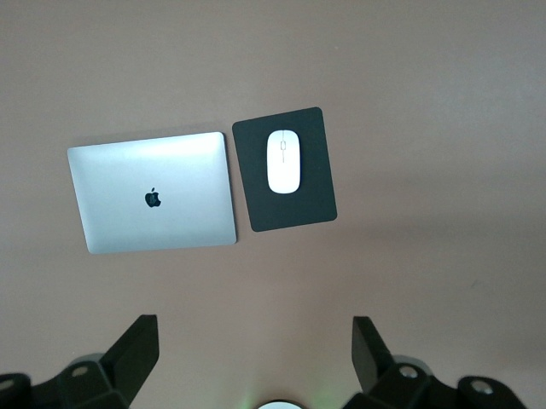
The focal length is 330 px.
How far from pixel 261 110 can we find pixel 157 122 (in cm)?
19.2

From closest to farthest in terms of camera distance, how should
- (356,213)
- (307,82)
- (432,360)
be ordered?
(307,82) < (356,213) < (432,360)

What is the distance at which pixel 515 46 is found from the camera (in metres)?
0.54

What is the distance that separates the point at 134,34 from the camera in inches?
22.63

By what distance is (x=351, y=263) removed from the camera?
2.076 ft

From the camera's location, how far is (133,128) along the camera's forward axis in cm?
60.6

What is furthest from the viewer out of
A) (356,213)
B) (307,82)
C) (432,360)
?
(432,360)

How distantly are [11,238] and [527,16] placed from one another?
40.26 inches

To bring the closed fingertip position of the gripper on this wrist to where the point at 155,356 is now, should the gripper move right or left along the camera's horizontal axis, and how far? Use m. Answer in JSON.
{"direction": "left", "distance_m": 0.046}

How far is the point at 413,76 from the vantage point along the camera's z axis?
561 mm

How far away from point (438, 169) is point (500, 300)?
286 millimetres

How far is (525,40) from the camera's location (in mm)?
541

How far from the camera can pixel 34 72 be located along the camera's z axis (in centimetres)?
59.8

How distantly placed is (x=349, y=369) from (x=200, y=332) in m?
0.32

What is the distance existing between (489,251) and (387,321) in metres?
0.23

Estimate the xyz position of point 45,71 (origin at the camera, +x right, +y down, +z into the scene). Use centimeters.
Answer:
(-41.8, -25.0, 59.6)

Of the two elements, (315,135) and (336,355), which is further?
(336,355)

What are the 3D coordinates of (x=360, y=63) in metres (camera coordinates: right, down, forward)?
(0.145, -0.248, 0.562)

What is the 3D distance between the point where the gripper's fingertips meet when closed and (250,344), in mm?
561

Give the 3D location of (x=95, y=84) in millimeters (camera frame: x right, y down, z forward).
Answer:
(-328, -224, 595)

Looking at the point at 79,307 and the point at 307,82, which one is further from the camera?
the point at 79,307

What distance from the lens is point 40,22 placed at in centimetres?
58.0

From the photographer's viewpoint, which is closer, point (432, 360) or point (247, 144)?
point (247, 144)

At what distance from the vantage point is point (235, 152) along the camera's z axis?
60.4 centimetres

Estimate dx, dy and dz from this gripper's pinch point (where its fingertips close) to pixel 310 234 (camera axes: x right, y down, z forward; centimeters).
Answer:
(7.7, -1.2, 46.2)

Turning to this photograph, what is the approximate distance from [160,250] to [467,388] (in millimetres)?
623

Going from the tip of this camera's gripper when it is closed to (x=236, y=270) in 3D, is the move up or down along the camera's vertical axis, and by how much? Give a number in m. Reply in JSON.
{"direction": "down", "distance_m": 0.060}
